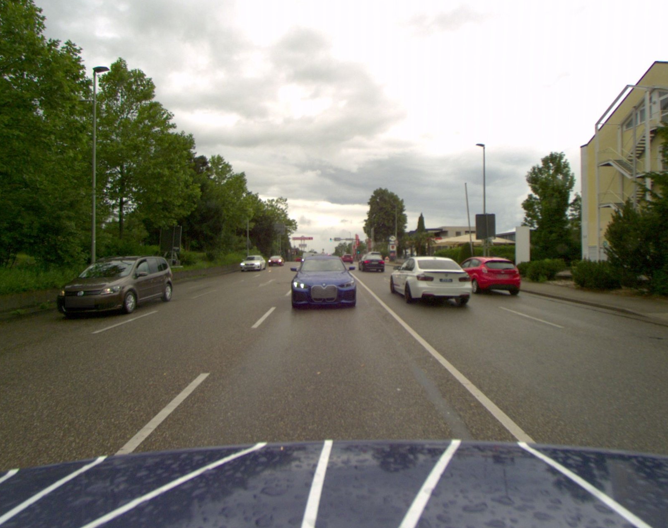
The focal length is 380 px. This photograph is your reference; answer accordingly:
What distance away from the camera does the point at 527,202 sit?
3866 cm

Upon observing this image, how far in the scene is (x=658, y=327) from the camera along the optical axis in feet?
29.8

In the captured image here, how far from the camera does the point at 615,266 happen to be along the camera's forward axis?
13.2 m

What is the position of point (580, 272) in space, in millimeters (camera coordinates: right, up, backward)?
(10047, -306, -15618)

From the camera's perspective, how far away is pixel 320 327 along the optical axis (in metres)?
8.40

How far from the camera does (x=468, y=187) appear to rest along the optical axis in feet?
97.5

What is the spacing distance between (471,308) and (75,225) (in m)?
13.6

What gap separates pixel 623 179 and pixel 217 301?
31.3 m

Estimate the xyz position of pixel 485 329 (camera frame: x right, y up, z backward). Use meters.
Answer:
(3.27, -1.41, -8.32)

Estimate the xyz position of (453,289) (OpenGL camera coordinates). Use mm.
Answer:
(2977, -640, -9569)

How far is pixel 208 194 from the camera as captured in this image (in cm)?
3241

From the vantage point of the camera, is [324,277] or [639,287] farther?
[639,287]

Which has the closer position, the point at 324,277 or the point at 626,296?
the point at 324,277

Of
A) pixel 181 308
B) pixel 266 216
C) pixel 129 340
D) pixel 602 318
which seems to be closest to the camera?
pixel 129 340

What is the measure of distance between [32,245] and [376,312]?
39.0ft

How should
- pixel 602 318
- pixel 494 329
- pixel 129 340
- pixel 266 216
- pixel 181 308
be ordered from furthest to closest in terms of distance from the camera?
pixel 266 216
pixel 181 308
pixel 602 318
pixel 494 329
pixel 129 340

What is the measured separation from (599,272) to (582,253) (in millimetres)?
28255

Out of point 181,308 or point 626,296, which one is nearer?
point 181,308

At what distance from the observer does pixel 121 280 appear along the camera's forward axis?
10601mm

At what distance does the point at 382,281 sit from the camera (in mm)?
20899

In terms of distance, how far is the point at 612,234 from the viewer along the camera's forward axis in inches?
509

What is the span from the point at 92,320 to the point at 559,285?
725 inches

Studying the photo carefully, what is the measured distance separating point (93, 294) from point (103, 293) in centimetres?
39
